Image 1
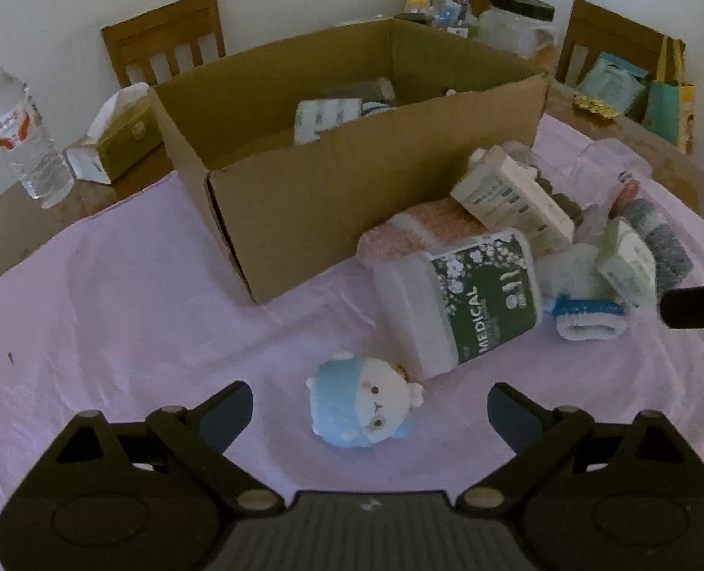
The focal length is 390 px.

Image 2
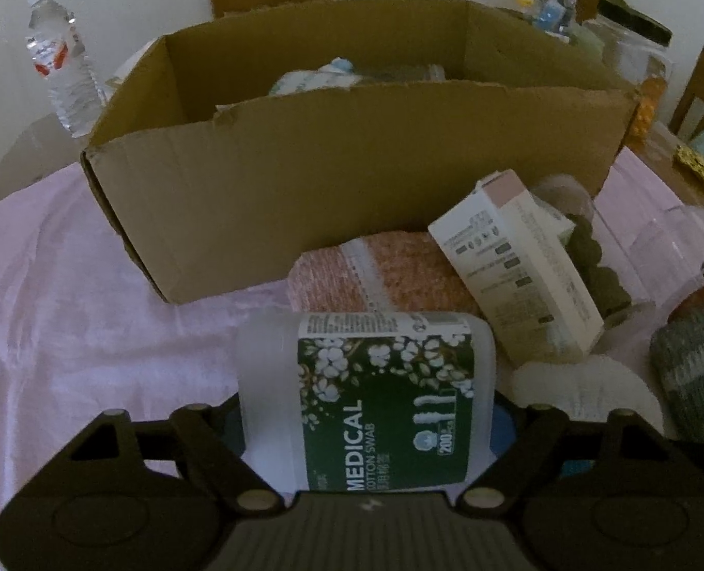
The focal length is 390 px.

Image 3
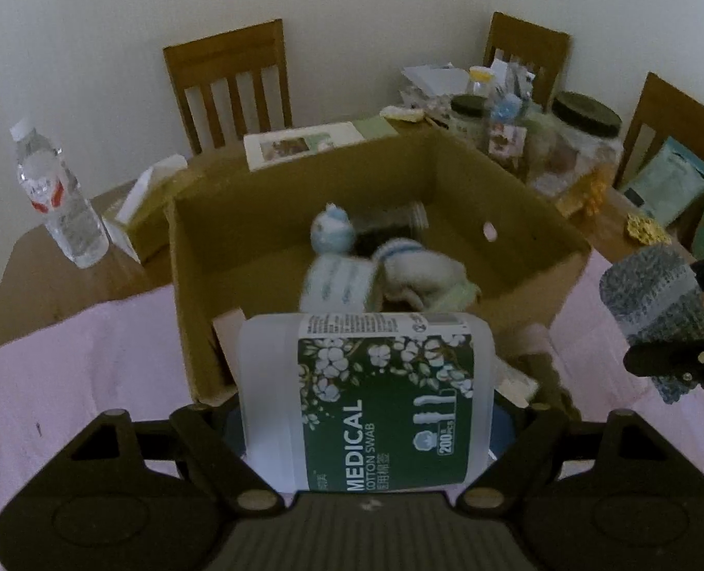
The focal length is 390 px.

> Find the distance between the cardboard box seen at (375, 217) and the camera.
Approximately 37.6 centimeters.
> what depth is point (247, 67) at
Depth: 105.7 centimeters.
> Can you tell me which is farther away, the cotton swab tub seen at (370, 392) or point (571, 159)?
Point (571, 159) is the more distant one.
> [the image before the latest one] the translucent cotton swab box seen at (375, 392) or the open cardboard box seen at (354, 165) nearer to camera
The translucent cotton swab box is closer to the camera.
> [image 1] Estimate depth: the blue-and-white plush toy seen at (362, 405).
16.1 centimeters from the camera.
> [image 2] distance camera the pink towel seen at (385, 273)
Somewhere near 16.7 centimeters.
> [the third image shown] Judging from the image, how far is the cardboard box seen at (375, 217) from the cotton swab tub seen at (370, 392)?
Approximately 28.8 centimeters.
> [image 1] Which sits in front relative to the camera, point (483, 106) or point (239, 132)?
That would be point (483, 106).
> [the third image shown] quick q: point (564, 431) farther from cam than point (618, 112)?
nope
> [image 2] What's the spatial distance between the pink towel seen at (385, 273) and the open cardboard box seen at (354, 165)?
My estimate is 4.9 centimeters.
